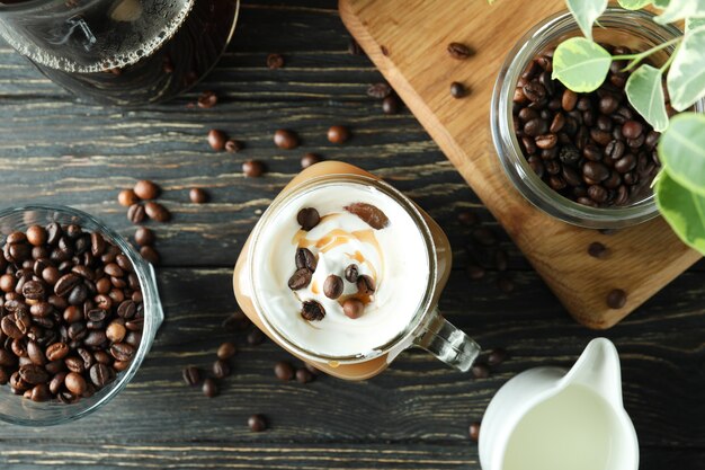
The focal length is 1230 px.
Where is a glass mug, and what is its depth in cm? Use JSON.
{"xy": [344, 330], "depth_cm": 55.2}
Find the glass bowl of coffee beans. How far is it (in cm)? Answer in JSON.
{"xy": [579, 129], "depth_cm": 56.3}
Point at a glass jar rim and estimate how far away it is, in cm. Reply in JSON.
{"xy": [512, 144], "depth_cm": 55.1}
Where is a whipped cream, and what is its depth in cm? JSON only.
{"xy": [333, 257], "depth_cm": 54.7}
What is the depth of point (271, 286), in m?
0.549
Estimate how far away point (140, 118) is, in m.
0.633
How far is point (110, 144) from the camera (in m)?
0.634
